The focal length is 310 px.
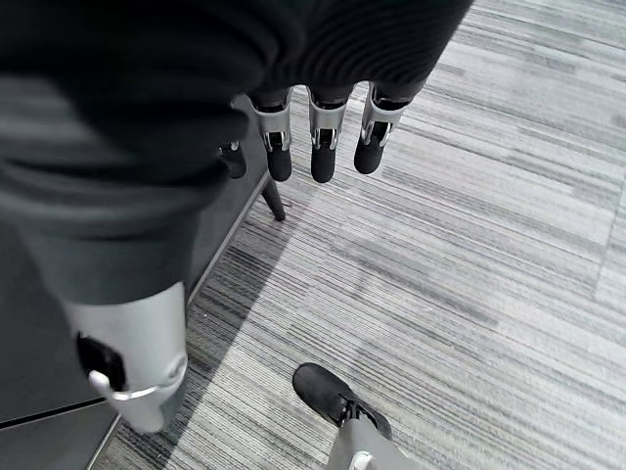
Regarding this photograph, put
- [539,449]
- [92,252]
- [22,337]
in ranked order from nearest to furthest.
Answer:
[92,252] → [22,337] → [539,449]

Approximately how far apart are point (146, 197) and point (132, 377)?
0.04 metres

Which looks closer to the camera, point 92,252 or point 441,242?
point 92,252

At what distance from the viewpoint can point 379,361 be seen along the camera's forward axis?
55.0 cm

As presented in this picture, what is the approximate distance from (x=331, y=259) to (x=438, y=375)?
0.28 m

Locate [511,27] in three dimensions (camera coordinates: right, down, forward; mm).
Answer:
(529, -547, 748)

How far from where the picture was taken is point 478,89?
705mm

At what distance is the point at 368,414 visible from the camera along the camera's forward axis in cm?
50.2

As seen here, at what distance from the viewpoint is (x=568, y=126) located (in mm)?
646

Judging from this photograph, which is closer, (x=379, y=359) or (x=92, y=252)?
(x=92, y=252)

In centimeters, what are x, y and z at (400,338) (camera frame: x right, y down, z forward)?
(18.9, 15.9, 55.7)

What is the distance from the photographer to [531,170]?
2.055ft

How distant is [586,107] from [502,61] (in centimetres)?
20.7

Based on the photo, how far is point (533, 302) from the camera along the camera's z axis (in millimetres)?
549

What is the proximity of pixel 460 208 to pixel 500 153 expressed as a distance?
6.19 inches

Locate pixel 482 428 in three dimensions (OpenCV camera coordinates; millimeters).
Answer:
(303, 288, 500)

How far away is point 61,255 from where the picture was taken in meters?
0.05

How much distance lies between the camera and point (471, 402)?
0.51 meters

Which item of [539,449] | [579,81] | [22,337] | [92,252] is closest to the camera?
[92,252]

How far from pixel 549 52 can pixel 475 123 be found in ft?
0.90

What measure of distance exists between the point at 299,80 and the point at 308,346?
1.791 ft

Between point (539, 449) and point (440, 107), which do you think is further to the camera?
point (440, 107)

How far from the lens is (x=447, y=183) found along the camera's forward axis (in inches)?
25.24
